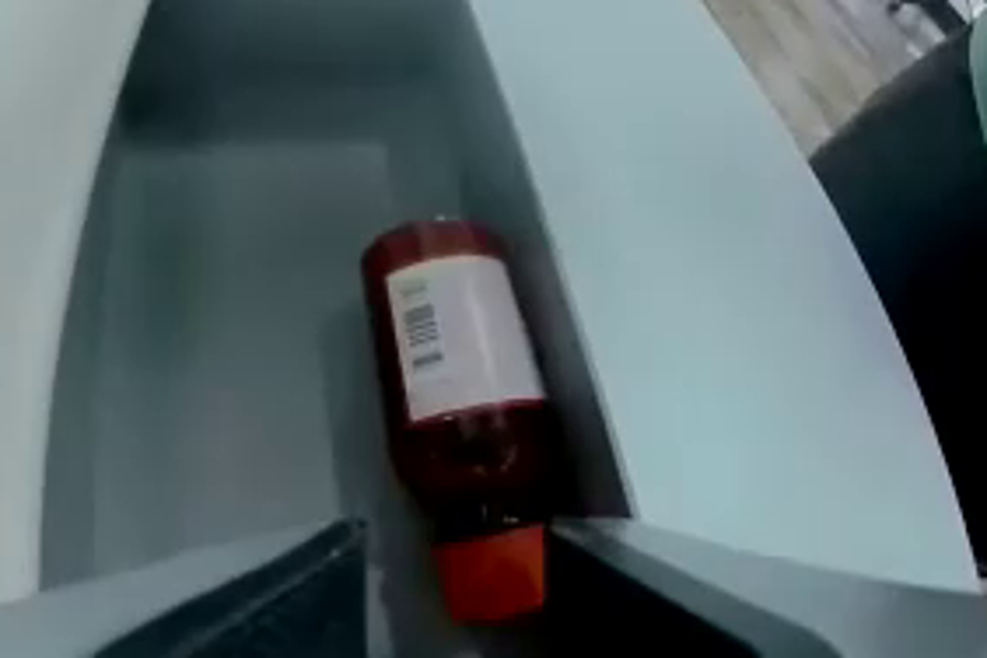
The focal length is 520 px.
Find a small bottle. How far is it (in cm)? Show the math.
Position in the image: (463, 390)
Opposite edges: (388, 443), (542, 396)
Size in pixels = √((542 − 388)² + (443 − 396)²) = 161 px
Physical size ≈ 4.2 cm
Depth = focal length × physical size ÷ size in pixels = 520 × 4.2 ÷ 161 = 13.6 cm
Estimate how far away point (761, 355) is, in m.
0.20
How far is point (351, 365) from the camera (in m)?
0.17
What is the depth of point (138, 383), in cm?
15.3
